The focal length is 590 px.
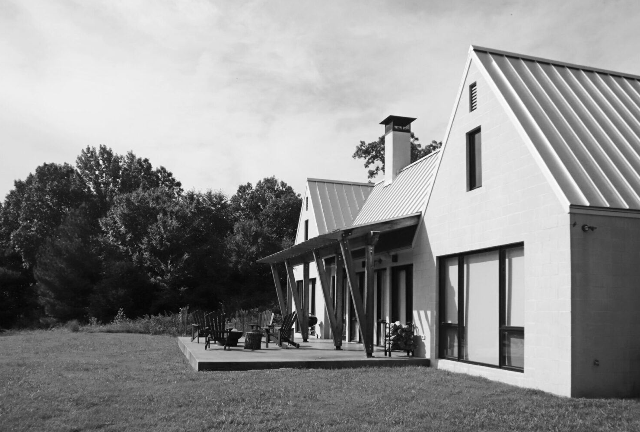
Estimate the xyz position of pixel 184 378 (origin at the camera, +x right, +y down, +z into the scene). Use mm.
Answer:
(-2306, 2757, 9997)

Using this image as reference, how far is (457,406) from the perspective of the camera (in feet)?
25.2

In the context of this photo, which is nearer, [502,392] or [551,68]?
[502,392]

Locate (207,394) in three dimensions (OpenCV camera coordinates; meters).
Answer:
(-1.59, 2.54, 8.35)

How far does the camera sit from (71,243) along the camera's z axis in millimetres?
34708

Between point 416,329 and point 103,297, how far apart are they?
2374 centimetres

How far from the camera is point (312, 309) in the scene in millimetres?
23038

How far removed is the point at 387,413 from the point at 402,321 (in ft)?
25.4

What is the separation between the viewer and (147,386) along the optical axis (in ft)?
29.8

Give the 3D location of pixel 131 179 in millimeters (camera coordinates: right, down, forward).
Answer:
(-15420, -2944, 47974)

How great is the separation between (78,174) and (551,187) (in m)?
45.4

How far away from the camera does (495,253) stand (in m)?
10.6

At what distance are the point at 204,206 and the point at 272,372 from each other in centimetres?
2823

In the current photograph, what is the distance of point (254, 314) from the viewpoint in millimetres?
26739

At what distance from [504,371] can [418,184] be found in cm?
816

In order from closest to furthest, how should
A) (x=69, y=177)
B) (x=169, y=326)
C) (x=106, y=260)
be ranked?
(x=169, y=326)
(x=106, y=260)
(x=69, y=177)

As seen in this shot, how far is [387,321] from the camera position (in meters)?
15.5

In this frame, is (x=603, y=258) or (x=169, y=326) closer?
(x=603, y=258)

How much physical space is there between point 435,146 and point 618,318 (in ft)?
95.9

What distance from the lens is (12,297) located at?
3948 cm

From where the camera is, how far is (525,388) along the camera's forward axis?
9139 mm

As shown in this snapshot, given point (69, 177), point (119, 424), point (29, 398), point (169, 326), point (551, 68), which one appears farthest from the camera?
point (69, 177)

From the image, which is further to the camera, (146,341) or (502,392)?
(146,341)
